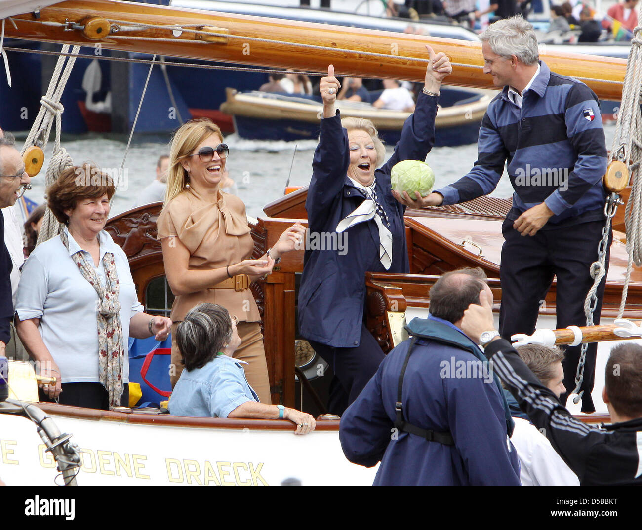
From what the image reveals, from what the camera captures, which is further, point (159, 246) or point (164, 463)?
point (159, 246)

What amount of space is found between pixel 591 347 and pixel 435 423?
9.16 feet

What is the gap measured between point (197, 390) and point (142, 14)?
1.89 meters

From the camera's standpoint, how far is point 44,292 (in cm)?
657

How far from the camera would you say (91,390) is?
6.73 metres

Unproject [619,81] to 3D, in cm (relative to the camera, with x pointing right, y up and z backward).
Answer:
(141, 87, -890)

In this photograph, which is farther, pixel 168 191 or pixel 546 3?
pixel 546 3

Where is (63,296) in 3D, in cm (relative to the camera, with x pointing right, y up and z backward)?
(-90, -11, -660)

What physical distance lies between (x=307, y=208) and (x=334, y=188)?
207mm

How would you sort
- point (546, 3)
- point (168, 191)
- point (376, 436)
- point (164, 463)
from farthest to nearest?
point (546, 3), point (168, 191), point (164, 463), point (376, 436)

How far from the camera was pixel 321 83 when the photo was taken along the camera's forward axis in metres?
6.87

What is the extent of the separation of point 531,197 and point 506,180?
24.6 metres

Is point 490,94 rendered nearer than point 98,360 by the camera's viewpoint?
No

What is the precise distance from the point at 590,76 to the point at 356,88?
25795 mm

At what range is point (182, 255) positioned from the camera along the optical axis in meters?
7.12

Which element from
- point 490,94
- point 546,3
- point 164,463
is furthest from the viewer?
point 546,3

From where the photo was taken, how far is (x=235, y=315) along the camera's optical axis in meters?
7.16

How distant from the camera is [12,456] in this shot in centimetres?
596

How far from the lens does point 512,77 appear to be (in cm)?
710

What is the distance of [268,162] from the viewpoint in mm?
34500

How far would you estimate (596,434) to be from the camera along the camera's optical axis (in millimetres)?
4699

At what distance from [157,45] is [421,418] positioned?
3.20 m

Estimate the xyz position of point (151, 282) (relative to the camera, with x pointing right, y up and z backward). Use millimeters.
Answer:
(-787, -79, -8711)
